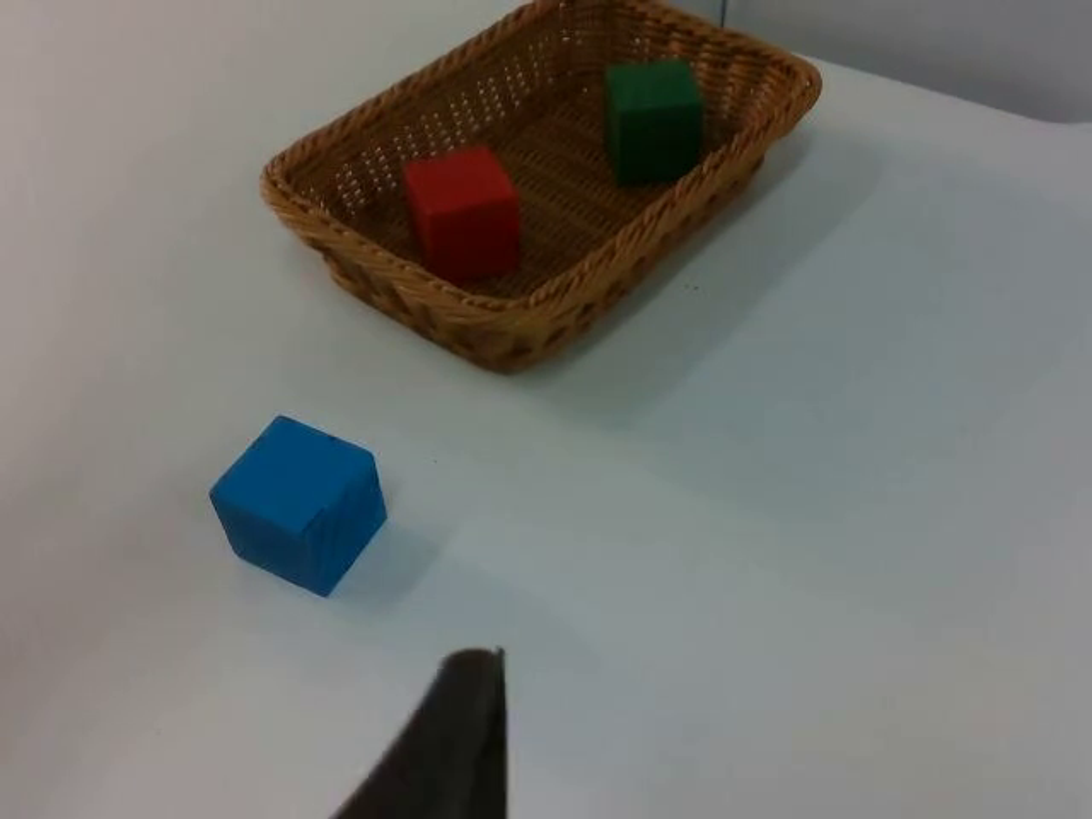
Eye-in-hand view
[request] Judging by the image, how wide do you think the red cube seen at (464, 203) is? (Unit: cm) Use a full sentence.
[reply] A gripper closing on the red cube seen at (464, 203) needs an opening of about 5.3 cm.
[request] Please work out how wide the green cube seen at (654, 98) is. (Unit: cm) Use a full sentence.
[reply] For the green cube seen at (654, 98), the width is 5.4 cm.
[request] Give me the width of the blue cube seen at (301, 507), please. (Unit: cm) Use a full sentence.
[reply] Width-wise, the blue cube seen at (301, 507) comes in at 6.6 cm.
